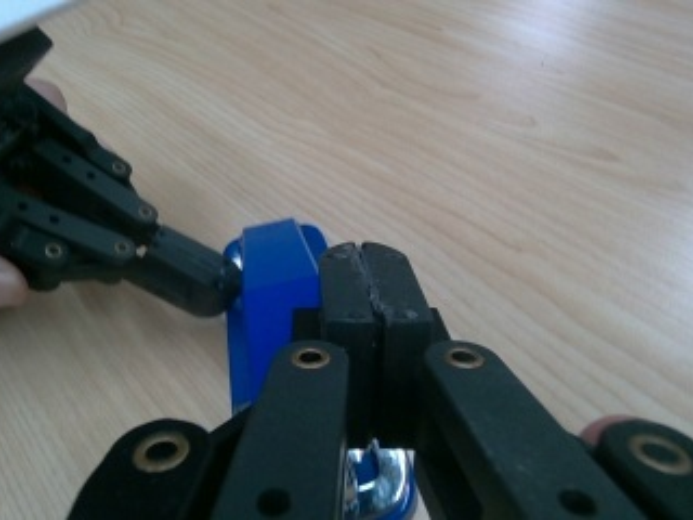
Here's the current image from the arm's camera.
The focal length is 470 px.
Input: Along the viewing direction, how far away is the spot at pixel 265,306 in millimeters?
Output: about 154 millimetres
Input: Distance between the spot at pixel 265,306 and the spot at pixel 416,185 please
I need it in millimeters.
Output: about 134 millimetres
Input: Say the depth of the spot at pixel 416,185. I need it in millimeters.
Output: about 257 millimetres
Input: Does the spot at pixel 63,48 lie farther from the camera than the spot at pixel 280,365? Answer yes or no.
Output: yes
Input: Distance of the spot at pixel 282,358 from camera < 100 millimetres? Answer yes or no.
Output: yes
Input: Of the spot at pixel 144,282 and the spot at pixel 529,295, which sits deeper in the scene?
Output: the spot at pixel 529,295
